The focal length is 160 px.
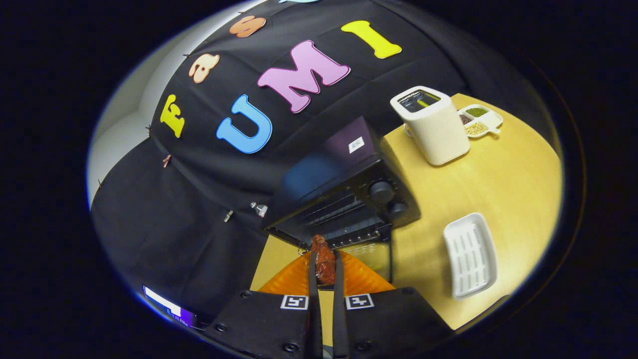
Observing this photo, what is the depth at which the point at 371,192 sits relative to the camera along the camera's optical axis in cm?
22.4

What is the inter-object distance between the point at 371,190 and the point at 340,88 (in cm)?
61.1

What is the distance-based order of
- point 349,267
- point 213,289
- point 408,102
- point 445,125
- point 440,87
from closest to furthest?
point 349,267 → point 445,125 → point 408,102 → point 440,87 → point 213,289

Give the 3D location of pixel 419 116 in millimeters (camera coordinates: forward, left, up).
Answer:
(246, -184, 153)

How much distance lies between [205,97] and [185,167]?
640 mm

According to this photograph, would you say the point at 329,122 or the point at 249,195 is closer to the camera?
the point at 329,122

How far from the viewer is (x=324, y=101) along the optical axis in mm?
639

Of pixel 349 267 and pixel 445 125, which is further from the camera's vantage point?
pixel 445 125

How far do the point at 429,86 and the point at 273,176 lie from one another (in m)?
1.012

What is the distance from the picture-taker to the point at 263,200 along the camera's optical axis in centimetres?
104.2

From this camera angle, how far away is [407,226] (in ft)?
0.986

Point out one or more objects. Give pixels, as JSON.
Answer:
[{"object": "small lit screen", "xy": [168, 306]}, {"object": "table", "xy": [504, 184]}]

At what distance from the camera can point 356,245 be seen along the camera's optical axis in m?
0.363

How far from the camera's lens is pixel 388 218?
0.269 meters

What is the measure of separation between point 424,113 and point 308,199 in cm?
28.6

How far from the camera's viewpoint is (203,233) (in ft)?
2.972

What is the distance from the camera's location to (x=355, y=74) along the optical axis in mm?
530

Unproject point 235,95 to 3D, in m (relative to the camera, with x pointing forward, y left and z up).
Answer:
(0.621, 0.452, 0.532)
